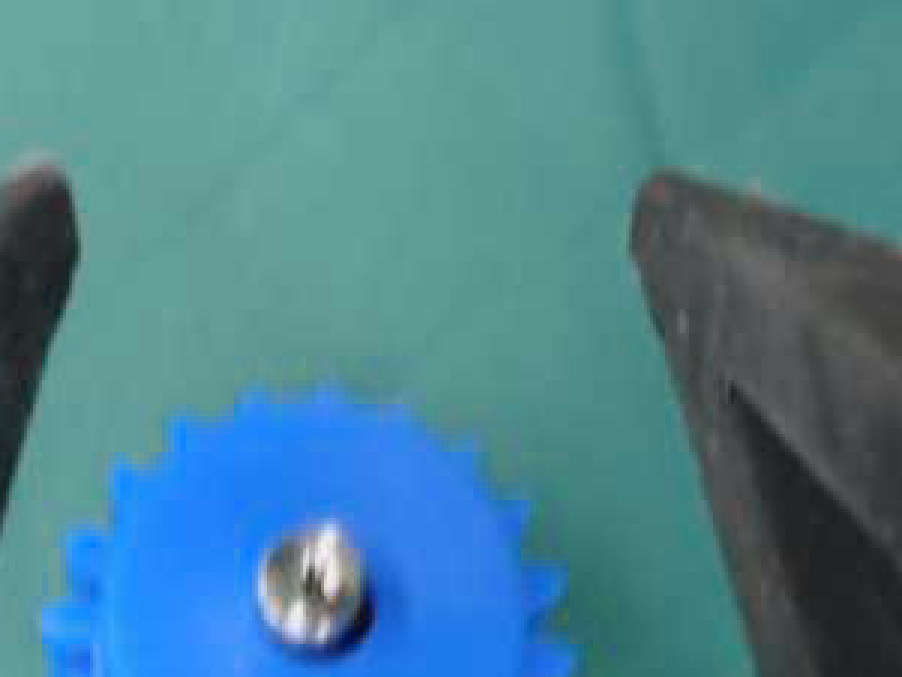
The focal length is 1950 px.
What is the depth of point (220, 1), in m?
0.32
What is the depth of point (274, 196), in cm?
29.7
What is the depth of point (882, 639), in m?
0.12
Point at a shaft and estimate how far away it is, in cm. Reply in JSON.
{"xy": [307, 582], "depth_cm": 21.9}
